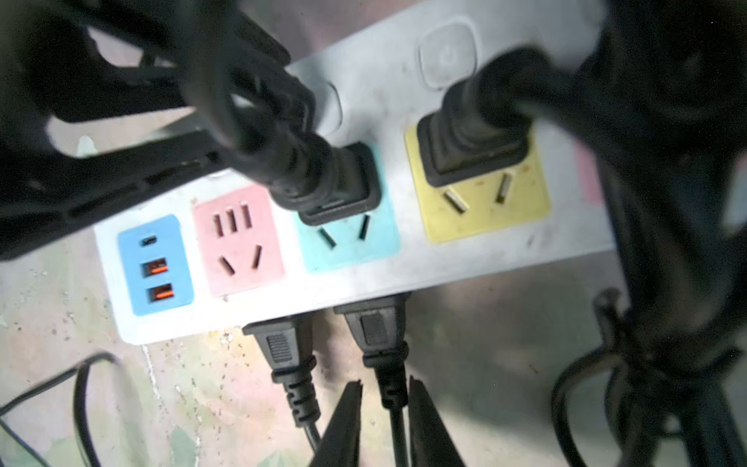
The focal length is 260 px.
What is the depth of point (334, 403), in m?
0.122
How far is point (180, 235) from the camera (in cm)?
10.4
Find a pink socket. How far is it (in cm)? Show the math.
Pixel: (236, 239)
Edge pixels: (227, 193), (251, 288)
Size in pixels = sqrt((251 - 227)^2 + (288 - 193)^2) = 98 px
True size: about 3.4 cm
Distance from the camera = focal length * true size / size in pixels = 260 * 3.4 / 98 = 9.0 cm
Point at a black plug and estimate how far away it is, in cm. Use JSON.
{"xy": [374, 327], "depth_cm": 9.2}
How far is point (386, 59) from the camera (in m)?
0.082
